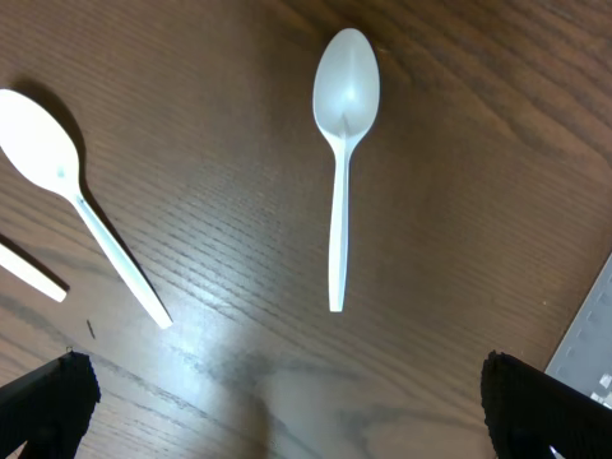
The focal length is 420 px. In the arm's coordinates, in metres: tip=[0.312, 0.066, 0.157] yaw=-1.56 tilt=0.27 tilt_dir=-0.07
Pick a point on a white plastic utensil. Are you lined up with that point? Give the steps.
White plastic utensil: at (347, 78)
Spot straight below the gripper: (275, 233)
Error right in the picture ≈ 0.039 m
Error up in the picture ≈ 0.092 m
Picture right, in the arm's axes = (cos(yaw), sin(yaw)) = (cos(-1.56), sin(-1.56)) = (0.011, -1.000)
Picture up, in the arm's axes = (-sin(yaw), cos(yaw)) = (1.000, 0.011)
Move = error right * picture right + error up * picture up = 0.039 * (0.011, -1.000) + 0.092 * (1.000, 0.011) = (0.092, -0.038) m
New position = tip + move = (0.312, 0.066) + (0.092, -0.038) = (0.404, 0.028) m
Distance to move = sqrt(0.092^2 + (-0.038)^2) = 0.100 m
Lined up (within 0.02 m)? 0.100 >= 0.02, so no
